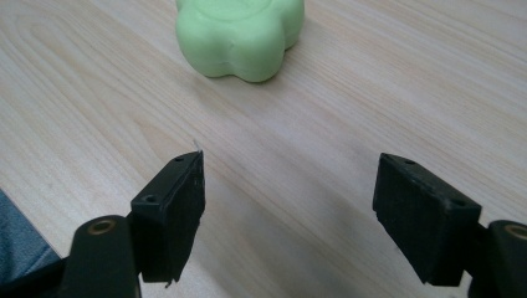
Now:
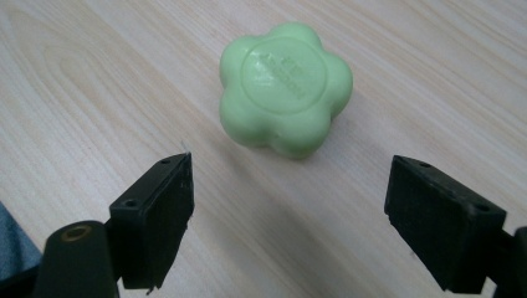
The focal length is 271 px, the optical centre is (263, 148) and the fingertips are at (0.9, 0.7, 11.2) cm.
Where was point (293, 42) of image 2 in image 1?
out of view
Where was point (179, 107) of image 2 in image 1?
[145, 53]
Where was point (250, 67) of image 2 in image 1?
out of view
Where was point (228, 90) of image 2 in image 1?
[181, 11]
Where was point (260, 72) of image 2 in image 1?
out of view
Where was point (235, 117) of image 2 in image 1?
[190, 32]
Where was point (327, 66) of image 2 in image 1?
out of view
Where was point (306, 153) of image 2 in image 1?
[266, 73]
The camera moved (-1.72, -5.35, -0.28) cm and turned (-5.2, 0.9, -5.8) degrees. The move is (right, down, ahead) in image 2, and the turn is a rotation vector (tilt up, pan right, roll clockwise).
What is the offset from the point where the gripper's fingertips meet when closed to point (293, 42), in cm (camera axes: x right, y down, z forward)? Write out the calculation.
In image 1: out of view, so can't triangulate
Depth by eye ≈ 12.6 cm
Right of the camera = (x - centre x) × depth / focal length = (293 - 263) × 12.6 / 271 = 1.4 cm
Down from the camera = (y - centre y) × depth / focal length = (42 - 148) × 12.6 / 271 = -4.9 cm
Offset = (right, down, depth) - fingertips = (1.4, -4.9, 12.6) - (0.9, 0.7, 11.2) = (0.5, -5.6, 1.4) cm
If I closed now, would that point be between the fingertips? no
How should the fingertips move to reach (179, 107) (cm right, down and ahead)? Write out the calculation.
In image 1: (145, 53)
Lens distortion: small
Corrected for the turn = (145, 53) rotated by (5.2, -0.9, 5.8) degrees = (147, 11)
Disparity in y = 11 - 107 = -96 px
Pixels from centre = 11 - 148 = -137 px
Depth = (focal length × move down - pixels from centre × move ahead) / disparity = (271 × (-5.35) - (-137) × (-0.28)) / (-96) = (-1449.85 - 38.36) / (-96) = -1488.21 / (-96) = 15.5 cm
Right of the camera = (x - centre x) × depth / focal length = (179 - 263) × 15.5 / 271 = -4.8 cm
Down from the camera = (y - centre y) × depth / focal length = (107 - 148) × 15.5 / 271 = -2.3 cm
Offset = (right, down, depth) - fingertips = (-4.8, -2.3, 15.5) - (0.9, 0.7, 11.2) = (-5.7, -3.0, 4.3) cm
If I closed now, would that point be between the fingertips? no
